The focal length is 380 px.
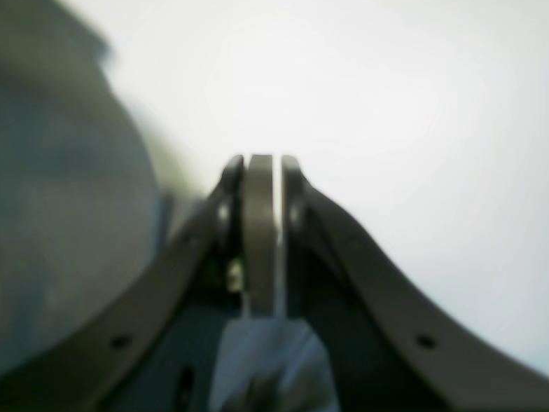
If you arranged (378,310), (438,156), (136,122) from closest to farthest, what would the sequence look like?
(378,310) < (136,122) < (438,156)

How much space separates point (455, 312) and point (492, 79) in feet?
0.494

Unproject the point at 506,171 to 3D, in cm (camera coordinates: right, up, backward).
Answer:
(15.3, 2.3, -25.6)

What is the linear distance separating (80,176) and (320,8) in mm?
143

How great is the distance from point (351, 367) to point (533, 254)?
0.257 metres

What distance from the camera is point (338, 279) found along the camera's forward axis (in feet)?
0.244

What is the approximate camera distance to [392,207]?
22.1 centimetres

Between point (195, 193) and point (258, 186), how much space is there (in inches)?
3.31

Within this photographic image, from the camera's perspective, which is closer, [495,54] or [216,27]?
[216,27]

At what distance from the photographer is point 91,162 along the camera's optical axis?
158 millimetres

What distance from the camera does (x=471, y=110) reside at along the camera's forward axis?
0.792 feet

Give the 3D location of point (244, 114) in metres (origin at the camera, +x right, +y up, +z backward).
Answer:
(-0.014, 0.044, -0.185)

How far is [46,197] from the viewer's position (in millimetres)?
153

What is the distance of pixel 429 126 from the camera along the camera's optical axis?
0.751 feet

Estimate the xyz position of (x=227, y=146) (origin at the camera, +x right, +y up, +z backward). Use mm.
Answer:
(-23, 28, -182)

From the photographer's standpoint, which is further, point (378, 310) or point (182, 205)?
point (182, 205)

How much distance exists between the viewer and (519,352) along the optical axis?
0.268 meters

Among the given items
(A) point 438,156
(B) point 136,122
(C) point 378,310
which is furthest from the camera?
(A) point 438,156

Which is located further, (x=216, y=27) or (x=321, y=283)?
(x=216, y=27)

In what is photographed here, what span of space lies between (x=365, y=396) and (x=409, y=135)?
0.182 m

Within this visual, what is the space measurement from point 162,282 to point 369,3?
0.650 ft

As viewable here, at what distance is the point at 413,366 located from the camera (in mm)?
53

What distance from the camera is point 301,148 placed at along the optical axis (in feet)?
0.647
